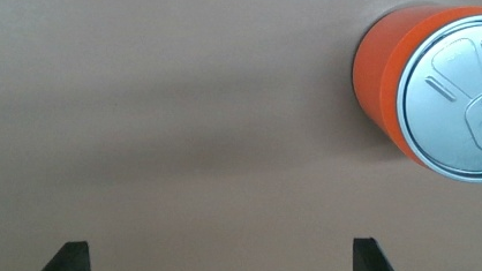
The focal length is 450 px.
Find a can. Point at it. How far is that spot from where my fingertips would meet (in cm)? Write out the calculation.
Where the fingertips would meet: pixel (222, 246), depth ≈ 16.4 cm
Can: pixel (465, 87), depth ≈ 43.4 cm
Ahead = object depth − fingertip depth = 43.4 − 16.4 = 27.0 cm
Right of the fingertips ≈ 21.9 cm
Down from the fingertips ≈ -5.6 cm
Straight-line distance = √(ahead² + right² + down²) = √(27.0² + 21.9² + (-5.6)²) = 35.2 cm
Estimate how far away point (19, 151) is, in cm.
67.7
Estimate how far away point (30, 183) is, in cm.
68.5
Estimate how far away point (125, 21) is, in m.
0.633
